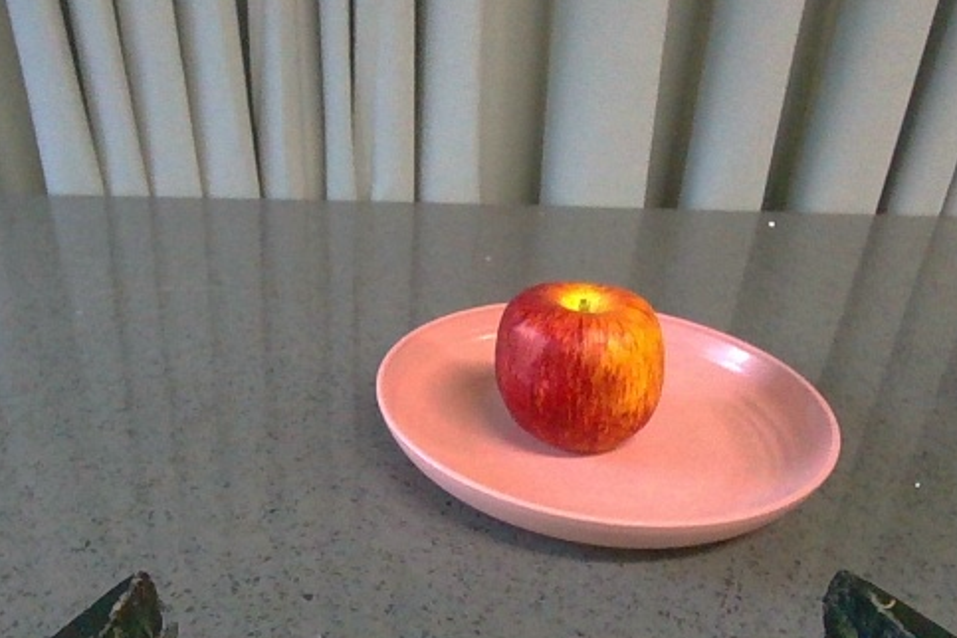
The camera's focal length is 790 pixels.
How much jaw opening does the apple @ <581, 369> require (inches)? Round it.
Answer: 3 inches
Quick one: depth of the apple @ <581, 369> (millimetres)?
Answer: 309 millimetres
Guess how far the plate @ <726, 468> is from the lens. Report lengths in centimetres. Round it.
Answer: 33 centimetres
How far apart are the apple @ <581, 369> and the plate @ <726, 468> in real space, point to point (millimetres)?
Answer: 81 millimetres
